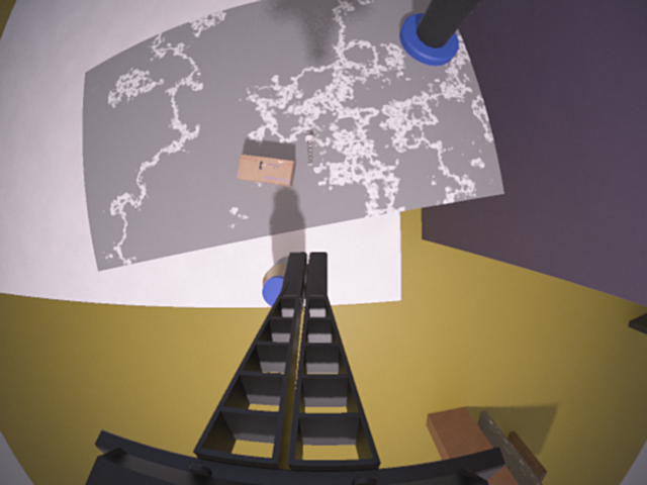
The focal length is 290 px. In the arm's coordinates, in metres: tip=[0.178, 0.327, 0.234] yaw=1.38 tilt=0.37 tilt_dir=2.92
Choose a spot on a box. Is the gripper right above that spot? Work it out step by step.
Box: pixel (266, 170)
Where the gripper would land: (318, 232)
Offset right in the picture ≈ -0.061 m
Offset up in the picture ≈ 0.079 m
Picture right, in the arm's axes = (cos(yaw), sin(yaw)) = (cos(1.38), sin(1.38)) = (0.190, 0.982)
Picture up, in the arm's axes = (-sin(yaw), cos(yaw)) = (-0.982, 0.190)
Move = offset right * picture right + offset up * picture up = -0.061 * (0.190, 0.982) + 0.079 * (-0.982, 0.190) = (-0.089, -0.045) m
Goal = tip + move = (0.178, 0.327) + (-0.089, -0.045) = (0.089, 0.282) m
Distance to move = sqrt((-0.089)^2 + (-0.045)^2) = 0.100 m
Lined up (within 0.02 m)? 0.100 >= 0.02, so no
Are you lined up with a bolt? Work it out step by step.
Bolt: pixel (309, 148)
Where the gripper would land: (318, 232)
Offset right in the picture ≈ -0.009 m
Offset up in the picture ≈ 0.109 m
Picture right, in the arm's axes = (cos(yaw), sin(yaw)) = (cos(1.38), sin(1.38)) = (0.190, 0.982)
Picture up, in the arm's axes = (-sin(yaw), cos(yaw)) = (-0.982, 0.190)
Move = offset right * picture right + offset up * picture up = -0.009 * (0.190, 0.982) + 0.109 * (-0.982, 0.190) = (-0.109, 0.012) m
Goal = tip + move = (0.178, 0.327) + (-0.109, 0.012) = (0.069, 0.339) m
Distance to move = sqrt((-0.109)^2 + 0.012^2) = 0.110 m
Lined up (within 0.02 m)? 0.110 >= 0.02, so no
